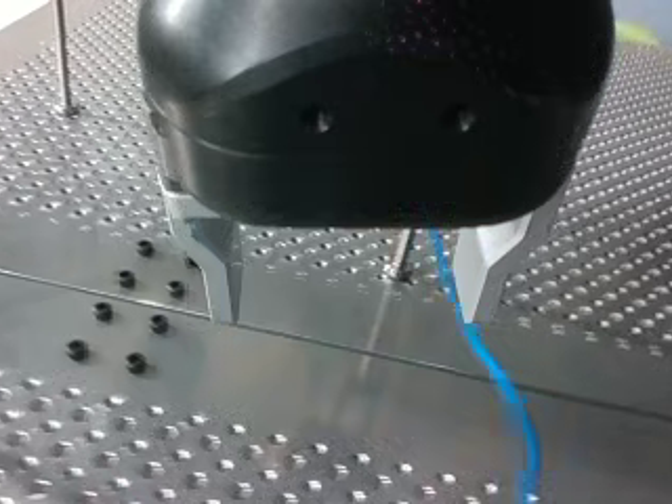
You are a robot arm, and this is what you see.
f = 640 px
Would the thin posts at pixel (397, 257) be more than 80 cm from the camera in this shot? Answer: no
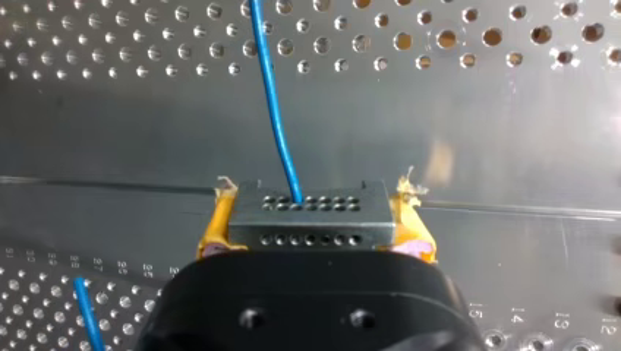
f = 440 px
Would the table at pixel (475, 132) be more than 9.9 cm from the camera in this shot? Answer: yes
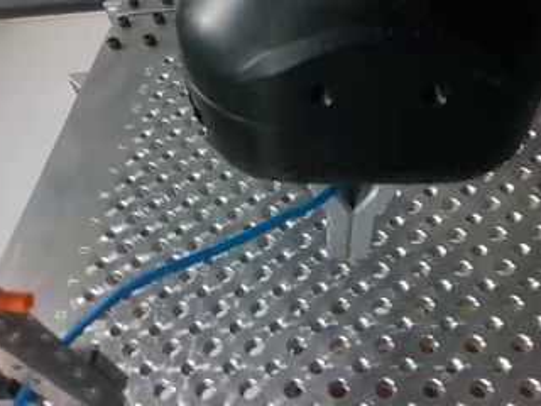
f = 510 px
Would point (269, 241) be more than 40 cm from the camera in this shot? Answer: no
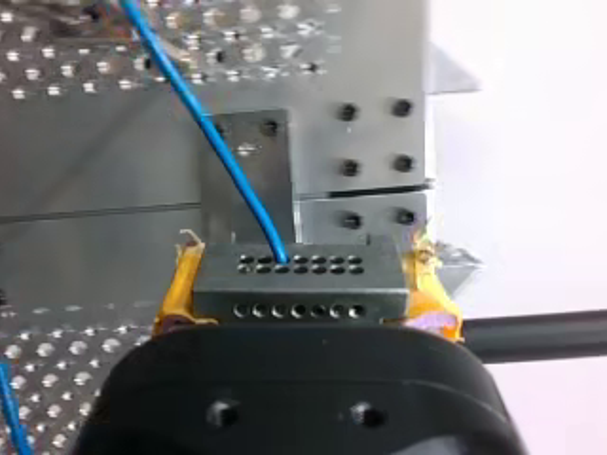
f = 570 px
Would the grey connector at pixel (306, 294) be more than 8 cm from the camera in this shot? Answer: yes
